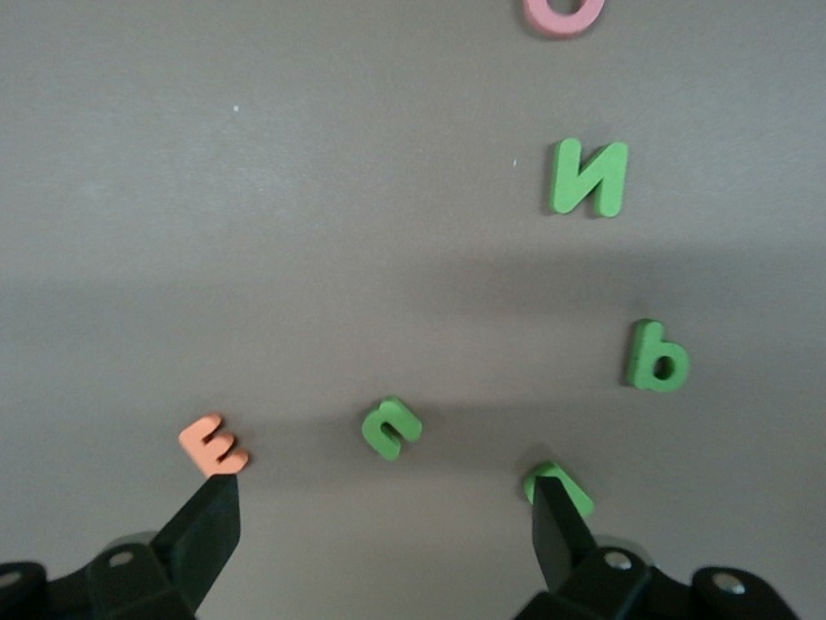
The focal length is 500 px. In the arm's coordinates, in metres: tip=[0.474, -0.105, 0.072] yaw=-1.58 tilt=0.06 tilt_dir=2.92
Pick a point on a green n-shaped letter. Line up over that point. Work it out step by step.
Green n-shaped letter: at (373, 430)
Where the gripper would land: (397, 423)
Error right in the picture: about -0.012 m
Error up in the picture: about -0.004 m
Picture right, in the arm's axes = (cos(yaw), sin(yaw)) = (cos(-1.58), sin(-1.58)) = (-0.009, -1.000)
Picture up, in the arm's axes = (-sin(yaw), cos(yaw)) = (1.000, -0.009)
Move = error right * picture right + error up * picture up = -0.012 * (-0.009, -1.000) + (-0.004) * (1.000, -0.009) = (-0.004, 0.012) m
New position = tip + move = (0.474, -0.105) + (-0.004, 0.012) = (0.470, -0.093) m
Distance to move = sqrt((-0.004)^2 + 0.012^2) = 0.013 m
Lined up before moving (within 0.02 m)? 0.013 < 0.02, so yes
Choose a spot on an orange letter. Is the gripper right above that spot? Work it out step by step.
Orange letter: at (213, 446)
Where the gripper would land: (397, 423)
Error right in the picture: about -0.090 m
Error up in the picture: about -0.011 m
Picture right, in the arm's axes = (cos(yaw), sin(yaw)) = (cos(-1.58), sin(-1.58)) = (-0.009, -1.000)
Picture up, in the arm's axes = (-sin(yaw), cos(yaw)) = (1.000, -0.009)
Move = error right * picture right + error up * picture up = -0.090 * (-0.009, -1.000) + (-0.011) * (1.000, -0.009) = (-0.010, 0.090) m
New position = tip + move = (0.474, -0.105) + (-0.010, 0.090) = (0.464, -0.015) m
Distance to move = sqrt((-0.010)^2 + 0.090^2) = 0.091 m
Lined up (within 0.02 m)? 0.091 >= 0.02, so no
